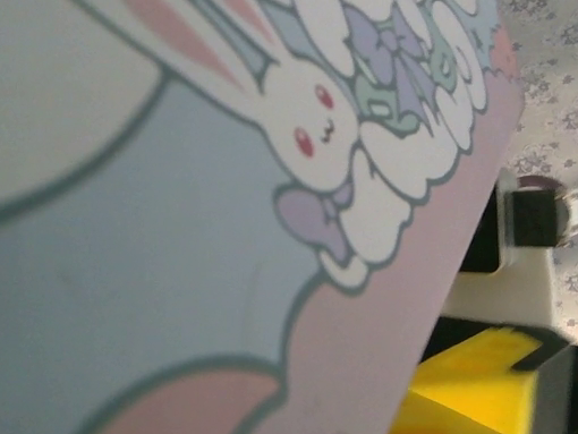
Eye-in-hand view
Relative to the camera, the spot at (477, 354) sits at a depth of 119 mm.
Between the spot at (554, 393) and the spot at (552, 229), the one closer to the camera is the spot at (554, 393).
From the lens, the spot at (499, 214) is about 165 mm away.
